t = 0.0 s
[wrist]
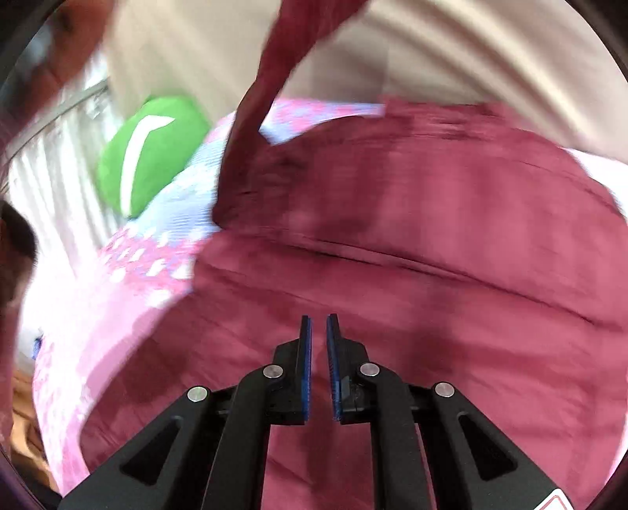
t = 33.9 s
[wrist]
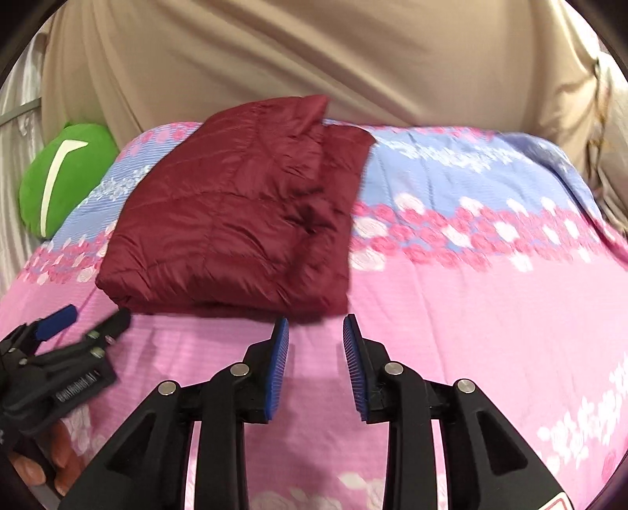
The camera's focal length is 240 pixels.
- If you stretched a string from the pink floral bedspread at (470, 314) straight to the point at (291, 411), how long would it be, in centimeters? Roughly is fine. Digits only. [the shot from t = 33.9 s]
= 16
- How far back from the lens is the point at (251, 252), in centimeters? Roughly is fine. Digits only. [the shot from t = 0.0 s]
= 25
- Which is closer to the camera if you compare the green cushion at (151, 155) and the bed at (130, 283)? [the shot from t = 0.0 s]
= bed
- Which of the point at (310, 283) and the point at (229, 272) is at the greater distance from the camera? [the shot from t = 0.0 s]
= point at (229, 272)
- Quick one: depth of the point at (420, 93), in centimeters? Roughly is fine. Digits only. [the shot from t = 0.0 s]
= 26
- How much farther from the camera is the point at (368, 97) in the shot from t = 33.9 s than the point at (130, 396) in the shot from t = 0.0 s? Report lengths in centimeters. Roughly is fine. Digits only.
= 24
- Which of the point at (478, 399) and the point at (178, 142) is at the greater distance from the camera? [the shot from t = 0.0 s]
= point at (178, 142)
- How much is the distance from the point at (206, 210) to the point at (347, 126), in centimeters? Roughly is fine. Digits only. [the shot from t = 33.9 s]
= 21
